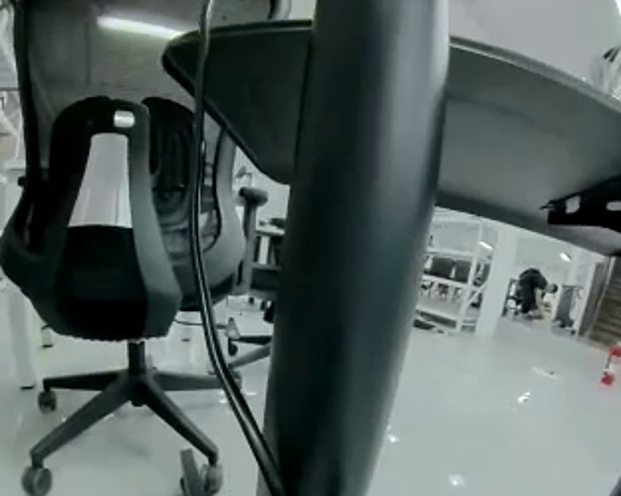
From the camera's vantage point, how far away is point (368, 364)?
3.74 inches

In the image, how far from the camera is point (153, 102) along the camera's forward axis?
0.525m

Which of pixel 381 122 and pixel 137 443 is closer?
pixel 381 122

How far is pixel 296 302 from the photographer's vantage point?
0.102 m

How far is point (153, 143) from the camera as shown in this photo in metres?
0.518

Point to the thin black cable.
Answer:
(274, 479)

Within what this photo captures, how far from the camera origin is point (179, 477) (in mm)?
474

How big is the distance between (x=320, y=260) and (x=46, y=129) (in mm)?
676

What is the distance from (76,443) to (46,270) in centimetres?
47.5

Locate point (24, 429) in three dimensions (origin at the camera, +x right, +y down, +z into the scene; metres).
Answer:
(-0.779, 0.414, 0.503)

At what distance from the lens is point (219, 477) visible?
1.525ft

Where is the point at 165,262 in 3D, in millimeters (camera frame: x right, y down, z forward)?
(-235, 14, 470)

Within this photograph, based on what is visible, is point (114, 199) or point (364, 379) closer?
point (364, 379)

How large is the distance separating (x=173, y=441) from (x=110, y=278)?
0.465 m

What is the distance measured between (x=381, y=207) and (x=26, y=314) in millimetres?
1183

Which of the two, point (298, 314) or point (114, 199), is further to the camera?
point (114, 199)

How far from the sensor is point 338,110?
10.7 cm

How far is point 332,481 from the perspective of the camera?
3.41 inches
